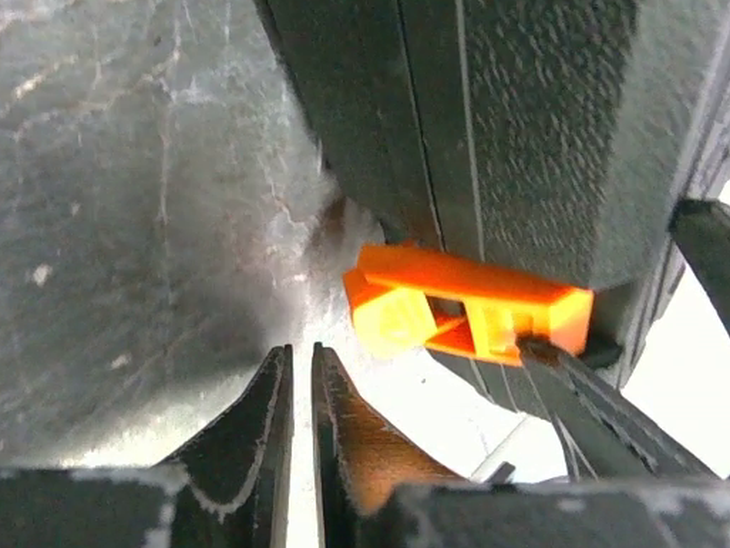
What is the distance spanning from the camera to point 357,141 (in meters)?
0.115

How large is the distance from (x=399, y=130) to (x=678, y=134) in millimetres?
41

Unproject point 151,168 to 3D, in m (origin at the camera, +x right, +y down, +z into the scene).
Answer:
(-0.034, -0.017, 0.097)

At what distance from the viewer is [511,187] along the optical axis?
3.89 inches

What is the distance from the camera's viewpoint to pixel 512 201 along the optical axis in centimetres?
10.2

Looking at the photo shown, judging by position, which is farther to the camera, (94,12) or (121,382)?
(121,382)

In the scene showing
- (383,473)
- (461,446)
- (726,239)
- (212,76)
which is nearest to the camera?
(383,473)

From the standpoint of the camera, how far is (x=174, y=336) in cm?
11.7

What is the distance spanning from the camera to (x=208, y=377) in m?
0.132

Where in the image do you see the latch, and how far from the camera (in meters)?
(466, 305), 0.130 meters

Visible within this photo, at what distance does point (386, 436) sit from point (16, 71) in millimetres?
70

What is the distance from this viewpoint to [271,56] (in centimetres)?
11.0

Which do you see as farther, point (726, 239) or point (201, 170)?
point (726, 239)

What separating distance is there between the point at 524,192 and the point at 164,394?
7.9cm

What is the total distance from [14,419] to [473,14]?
9.0 centimetres

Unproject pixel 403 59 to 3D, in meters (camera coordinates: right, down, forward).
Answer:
(0.005, -0.031, 0.090)

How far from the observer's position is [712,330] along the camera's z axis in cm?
62.3

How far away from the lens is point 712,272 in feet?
0.495
